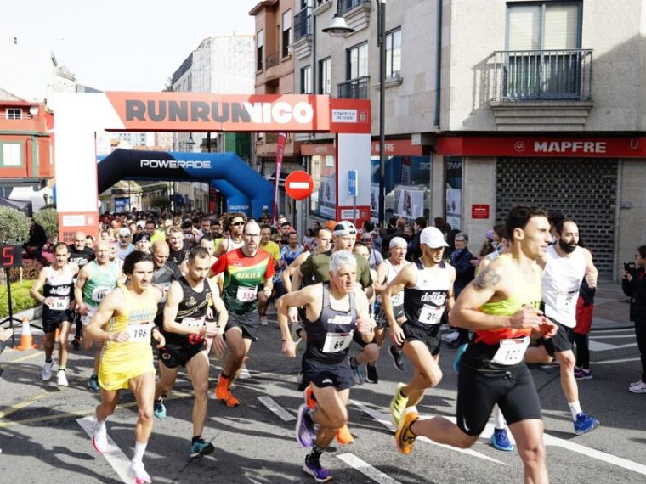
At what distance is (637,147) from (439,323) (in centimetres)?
1145

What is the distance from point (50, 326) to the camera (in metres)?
9.41

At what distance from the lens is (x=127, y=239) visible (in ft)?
40.0

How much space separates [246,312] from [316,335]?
2.69m

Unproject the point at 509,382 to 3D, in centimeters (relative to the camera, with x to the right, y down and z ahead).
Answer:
(122, 92, 510)

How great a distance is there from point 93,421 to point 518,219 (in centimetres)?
462

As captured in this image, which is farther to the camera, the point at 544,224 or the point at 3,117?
the point at 3,117

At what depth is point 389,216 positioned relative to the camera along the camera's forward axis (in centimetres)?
2269

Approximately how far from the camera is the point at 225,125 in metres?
16.7

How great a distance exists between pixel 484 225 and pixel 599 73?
4.15 m

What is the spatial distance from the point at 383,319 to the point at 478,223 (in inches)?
386

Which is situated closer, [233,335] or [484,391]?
[484,391]

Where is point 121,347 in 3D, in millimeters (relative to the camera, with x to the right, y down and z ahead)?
(-1546, 814, 6049)

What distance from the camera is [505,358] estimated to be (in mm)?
5111

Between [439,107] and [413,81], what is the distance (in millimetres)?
1559

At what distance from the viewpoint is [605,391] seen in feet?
27.6

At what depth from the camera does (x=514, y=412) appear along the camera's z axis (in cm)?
500

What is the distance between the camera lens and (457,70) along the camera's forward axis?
57.9ft

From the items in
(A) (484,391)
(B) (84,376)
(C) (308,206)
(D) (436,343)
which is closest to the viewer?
(A) (484,391)

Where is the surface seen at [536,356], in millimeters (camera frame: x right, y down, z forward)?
(1931, 1033, 7032)

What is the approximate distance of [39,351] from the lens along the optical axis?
36.4 ft

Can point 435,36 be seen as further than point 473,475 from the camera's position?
Yes

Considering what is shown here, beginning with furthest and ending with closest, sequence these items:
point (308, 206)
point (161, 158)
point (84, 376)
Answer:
point (308, 206) → point (161, 158) → point (84, 376)
